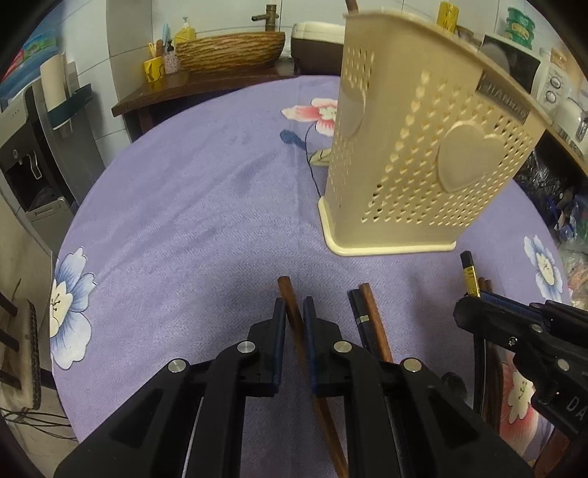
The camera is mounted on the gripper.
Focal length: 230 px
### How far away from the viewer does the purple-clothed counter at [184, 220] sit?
170 mm

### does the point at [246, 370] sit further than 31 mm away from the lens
Yes

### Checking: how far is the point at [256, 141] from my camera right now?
242 mm

